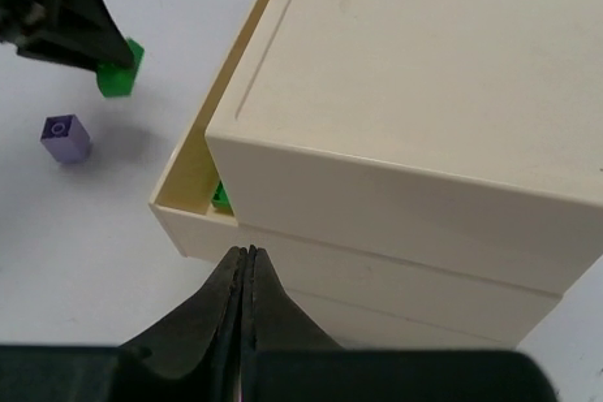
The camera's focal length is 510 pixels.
Would rotating the camera to the left push the green lego at 115,80 further from the centre of view?
No.

Suppose the small purple lego at 65,138 gets nudged to the right in the picture; would it end up more centred?
Yes.

Is the small purple lego at 65,138 farther from the left or right edge of the photo?
Right.

